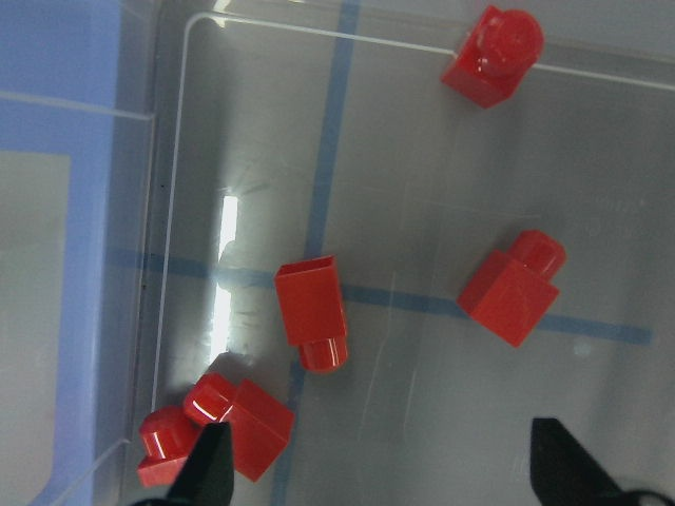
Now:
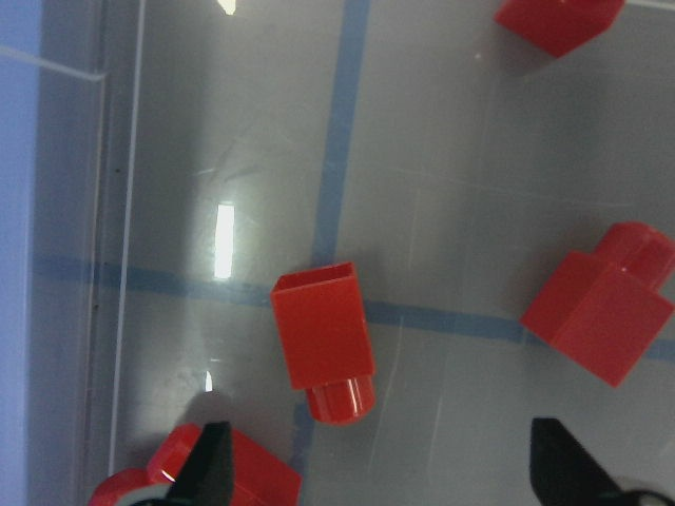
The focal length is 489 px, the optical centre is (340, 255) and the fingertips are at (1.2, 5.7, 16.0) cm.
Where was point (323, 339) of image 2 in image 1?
[311, 310]
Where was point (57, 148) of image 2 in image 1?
[122, 170]
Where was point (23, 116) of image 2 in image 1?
[102, 151]
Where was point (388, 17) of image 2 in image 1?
[363, 77]
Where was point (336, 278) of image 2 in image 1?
[321, 267]
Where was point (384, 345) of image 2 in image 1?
[358, 317]
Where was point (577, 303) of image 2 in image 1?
[490, 287]
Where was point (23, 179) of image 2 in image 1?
[101, 193]
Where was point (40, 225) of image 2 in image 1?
[110, 226]
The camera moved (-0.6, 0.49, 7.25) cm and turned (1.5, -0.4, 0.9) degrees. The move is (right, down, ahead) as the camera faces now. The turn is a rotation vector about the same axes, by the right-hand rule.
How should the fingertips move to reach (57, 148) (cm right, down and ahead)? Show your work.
In image 1: (122, 170)
Lens distortion: small
Corrected for the turn = (122, 170) rotated by (-1.5, 0.4, -0.9) degrees = (126, 187)
Shift in x = 126 − 57 = 69 px
Pixels from centre = 126 − 340 = -214 px
Depth = (focal length × move right − pixels from centre × move ahead) ÷ shift = (489 × (-0.6) − (-214) × 7.25) ÷ 69 = (-293.4 − (-1551.5)) ÷ 69 = 1258.1 ÷ 69 = 18.2 cm
Right of the camera = (x − centre x) × depth ÷ focal length = (57 − 340) × 18.2 ÷ 489 = -10.5 cm
Down from the camera = (y − centre y) × depth ÷ focal length = (148 − 255) × 18.2 ÷ 489 = -4.0 cm
From the fingertips = (right, down, depth) − fingertips = (-10.5, -4.0, 18.2) − (1.2, 5.7, 16.0) = (-11.7, -9.7, 2.2) cm
Between the fingers? no
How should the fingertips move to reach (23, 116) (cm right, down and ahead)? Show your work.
In image 1: (102, 151)
Lens distortion: small
Corrected for the turn = (102, 151) rotated by (-1.5, 0.4, -0.9) degrees = (106, 168)
Shift in x = 106 − 23 = 83 px
Pixels from centre = 106 − 340 = -234 px
Depth = (focal length × move right − pixels from centre × move ahead) ÷ shift = (489 × (-0.6) − (-234) × 7.25) ÷ 83 = (-293.4 − (-1696.5)) ÷ 83 = 1403.1 ÷ 83 = 16.9 cm
Right of the camera = (x − centre x) × depth ÷ focal length = (23 − 340) × 16.9 ÷ 489 = -11.0 cm
Down from the camera = (y − centre y) × depth ÷ focal length = (116 − 255) × 16.9 ÷ 489 = -4.8 cm
From the fingertips = (right, down, depth) − fingertips = (-11.0, -4.8, 16.9) − (1.2, 5.7, 16.0) = (-12.2, -10.5, 0.9) cm
Between the fingers? no
